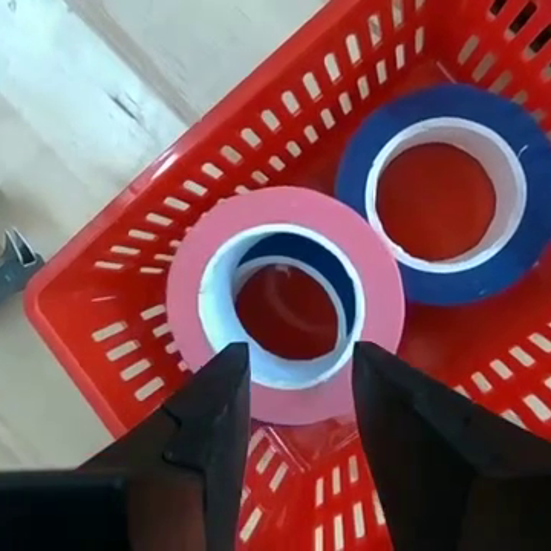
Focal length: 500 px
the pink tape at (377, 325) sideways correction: 1.7 centimetres to the right
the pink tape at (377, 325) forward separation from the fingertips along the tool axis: 0.6 centimetres
